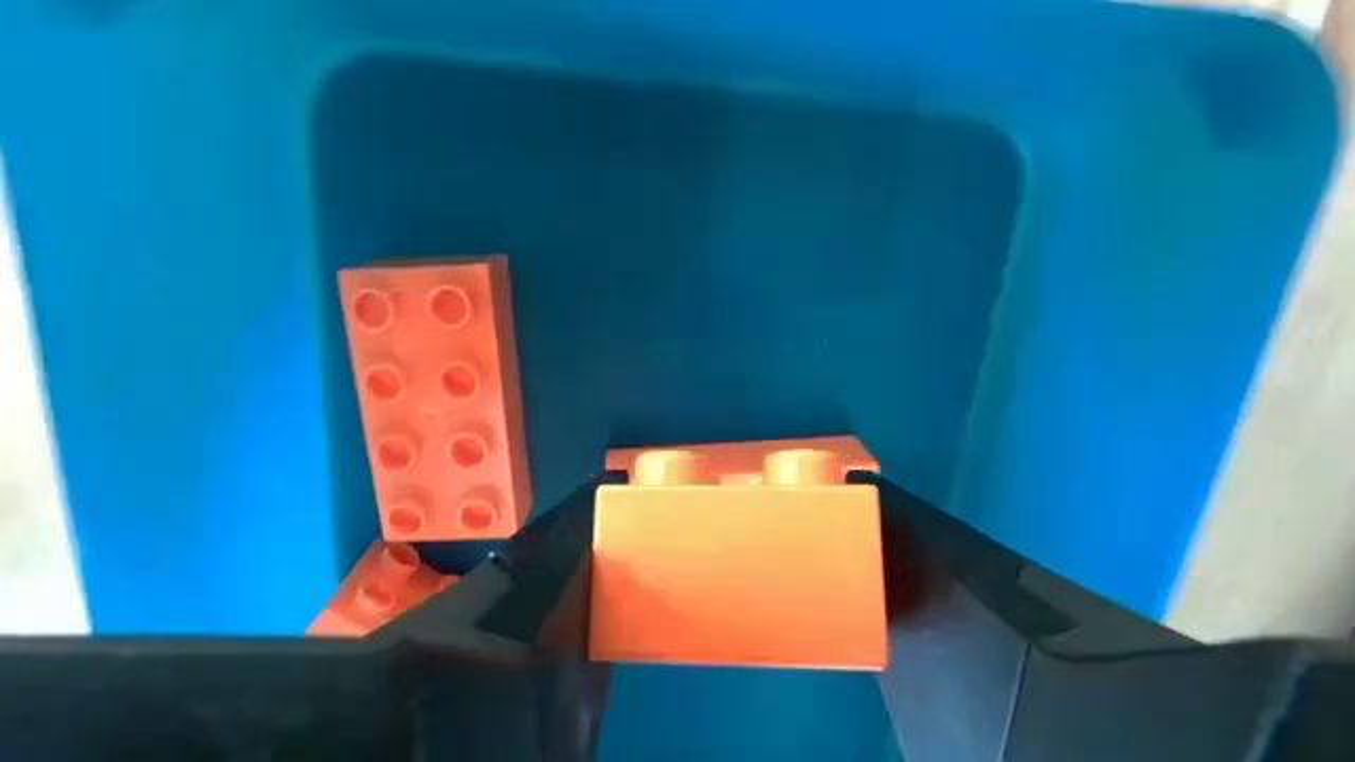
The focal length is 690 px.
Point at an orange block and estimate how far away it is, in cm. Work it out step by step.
Location: (737, 570)
Opposite edges: (594, 553), (882, 562)
Span in the image = √((882 - 594)² + (562 - 553)²) = 288 px
Real span ≈ 3.3 cm
Distance = focal length × real span / span in the image = 690 × 3.3 / 288 = 7.9 cm
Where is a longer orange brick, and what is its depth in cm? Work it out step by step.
Location: (430, 396)
Opposite edges: (422, 260), (450, 540)
Span in the image = √((450 - 422)² + (540 - 260)²) = 281 px
Real span ≈ 6.3 cm
Distance = focal length × real span / span in the image = 690 × 6.3 / 281 = 15.5 cm
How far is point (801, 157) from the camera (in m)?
0.15
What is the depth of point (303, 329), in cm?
15.5
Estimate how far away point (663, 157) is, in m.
0.15
